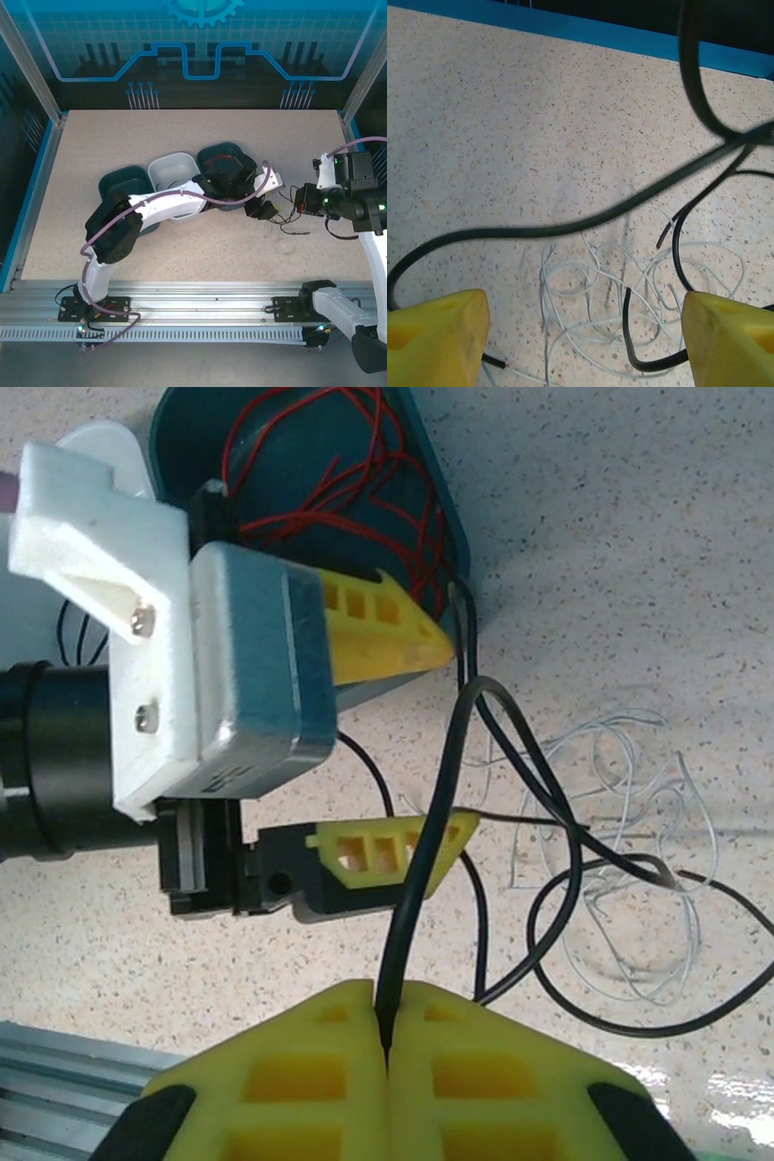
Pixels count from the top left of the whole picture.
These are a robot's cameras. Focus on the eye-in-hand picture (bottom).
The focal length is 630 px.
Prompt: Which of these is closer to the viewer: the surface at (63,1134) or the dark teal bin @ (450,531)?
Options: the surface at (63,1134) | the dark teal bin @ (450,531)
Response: the dark teal bin @ (450,531)

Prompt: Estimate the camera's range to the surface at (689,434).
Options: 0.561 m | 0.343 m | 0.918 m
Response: 0.343 m

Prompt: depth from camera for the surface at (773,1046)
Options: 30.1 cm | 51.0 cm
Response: 30.1 cm

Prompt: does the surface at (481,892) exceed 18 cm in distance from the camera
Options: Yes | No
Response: Yes

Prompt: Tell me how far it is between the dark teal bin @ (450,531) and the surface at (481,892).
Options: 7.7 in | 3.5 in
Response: 7.7 in

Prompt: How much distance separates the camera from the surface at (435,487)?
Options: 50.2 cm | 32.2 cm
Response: 32.2 cm

